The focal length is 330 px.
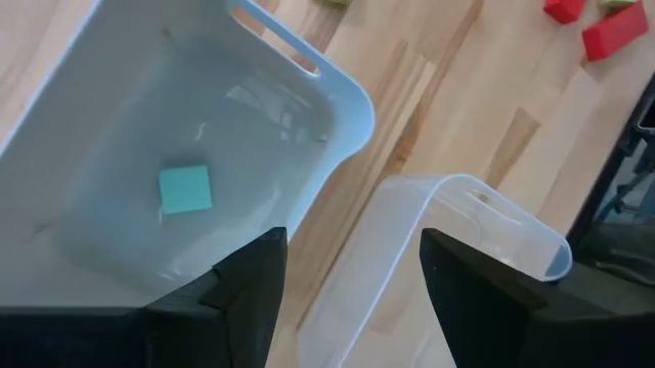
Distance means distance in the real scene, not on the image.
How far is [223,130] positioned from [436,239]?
0.585 feet

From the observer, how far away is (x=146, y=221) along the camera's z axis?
22.5cm

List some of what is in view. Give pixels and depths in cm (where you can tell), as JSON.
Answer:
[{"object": "white tray", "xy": [338, 97], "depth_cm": 19.8}, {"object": "clear tray", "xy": [481, 204]}]

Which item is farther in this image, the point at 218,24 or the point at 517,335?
the point at 218,24

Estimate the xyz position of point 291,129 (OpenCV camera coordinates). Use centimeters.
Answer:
(-2.8, -4.2, 24.2)

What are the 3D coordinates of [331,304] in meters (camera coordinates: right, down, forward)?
(0.001, 0.093, 0.263)

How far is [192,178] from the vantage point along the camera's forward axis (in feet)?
0.709

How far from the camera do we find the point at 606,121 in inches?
13.08

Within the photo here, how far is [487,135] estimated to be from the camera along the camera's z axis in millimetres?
294

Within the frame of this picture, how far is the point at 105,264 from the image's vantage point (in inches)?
8.71

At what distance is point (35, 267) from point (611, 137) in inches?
19.94

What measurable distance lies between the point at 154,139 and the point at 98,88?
43mm

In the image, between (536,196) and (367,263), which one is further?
(536,196)

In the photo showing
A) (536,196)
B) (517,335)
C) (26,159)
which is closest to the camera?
(517,335)

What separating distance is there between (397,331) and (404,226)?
14.4 centimetres

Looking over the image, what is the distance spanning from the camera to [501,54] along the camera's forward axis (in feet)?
0.936

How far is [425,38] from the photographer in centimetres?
26.3

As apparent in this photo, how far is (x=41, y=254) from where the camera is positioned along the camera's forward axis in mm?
211
